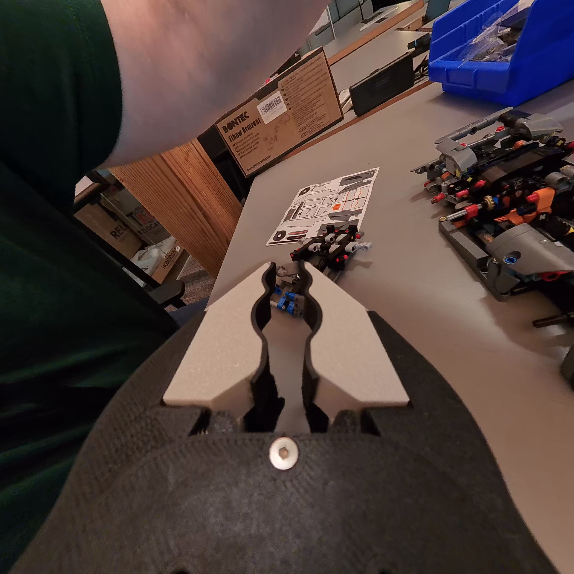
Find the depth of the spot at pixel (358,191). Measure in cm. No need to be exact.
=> Looks like 36 centimetres.
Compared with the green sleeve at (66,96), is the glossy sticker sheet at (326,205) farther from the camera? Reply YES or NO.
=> YES
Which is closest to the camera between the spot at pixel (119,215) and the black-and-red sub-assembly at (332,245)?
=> The black-and-red sub-assembly at (332,245) is closer.
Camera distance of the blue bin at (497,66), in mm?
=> Maybe 301 millimetres.
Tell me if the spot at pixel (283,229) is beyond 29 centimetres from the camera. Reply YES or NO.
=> YES
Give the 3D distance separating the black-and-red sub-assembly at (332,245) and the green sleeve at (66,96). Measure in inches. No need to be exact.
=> About 11 inches apart.
